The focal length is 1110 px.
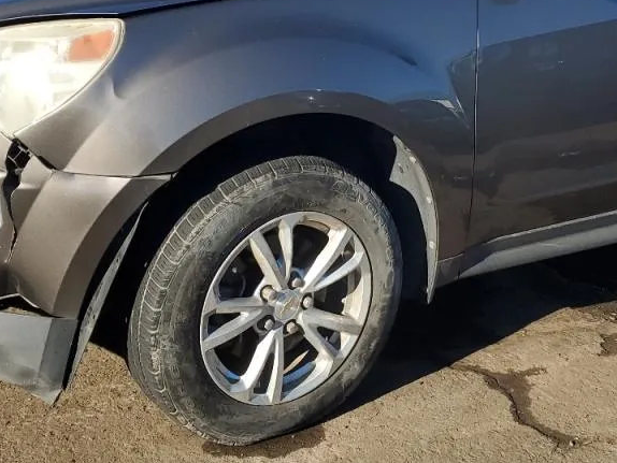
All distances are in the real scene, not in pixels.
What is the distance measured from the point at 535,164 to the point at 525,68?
0.31 m

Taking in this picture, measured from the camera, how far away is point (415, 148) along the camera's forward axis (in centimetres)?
311

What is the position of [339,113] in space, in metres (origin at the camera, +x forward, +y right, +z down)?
(2.94, 0.08, -0.32)

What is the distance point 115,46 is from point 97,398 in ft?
3.84

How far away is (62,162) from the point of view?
2668mm

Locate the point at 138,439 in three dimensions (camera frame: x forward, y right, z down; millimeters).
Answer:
(3167, -468, 572)

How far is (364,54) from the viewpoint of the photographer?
9.80ft

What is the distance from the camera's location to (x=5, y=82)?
8.90 ft

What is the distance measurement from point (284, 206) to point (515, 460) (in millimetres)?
967

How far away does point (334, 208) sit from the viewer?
303cm

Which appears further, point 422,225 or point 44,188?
point 422,225

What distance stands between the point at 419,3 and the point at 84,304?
1.23m

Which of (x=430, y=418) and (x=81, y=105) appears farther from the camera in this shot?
(x=430, y=418)

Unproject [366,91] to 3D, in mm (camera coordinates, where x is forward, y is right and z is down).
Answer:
(2964, 155, -377)

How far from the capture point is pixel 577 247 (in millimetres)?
3648

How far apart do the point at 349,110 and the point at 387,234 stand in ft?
1.32

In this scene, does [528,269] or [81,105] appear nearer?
[81,105]

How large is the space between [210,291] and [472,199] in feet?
2.85

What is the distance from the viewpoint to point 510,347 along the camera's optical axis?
382cm

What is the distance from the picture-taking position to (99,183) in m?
2.67

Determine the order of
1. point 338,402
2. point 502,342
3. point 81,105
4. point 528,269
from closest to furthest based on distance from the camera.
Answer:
point 81,105, point 338,402, point 502,342, point 528,269

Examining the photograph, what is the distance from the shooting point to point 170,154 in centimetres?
271

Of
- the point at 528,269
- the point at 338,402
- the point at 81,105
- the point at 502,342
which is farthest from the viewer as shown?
the point at 528,269
